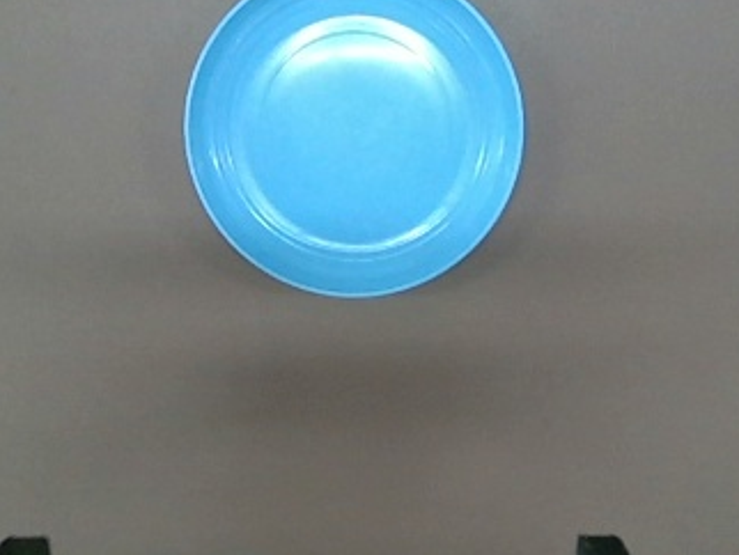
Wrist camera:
* **point (24,79) range from camera:** 53 cm.
* **estimated depth of point (510,487):** 59 cm.
* **measured depth of point (69,446):** 58 cm.
* **point (285,308)–point (232,338) distance:** 4 cm.
* **point (232,338) camera distance:** 57 cm.
* **depth reading for point (568,519):** 59 cm.
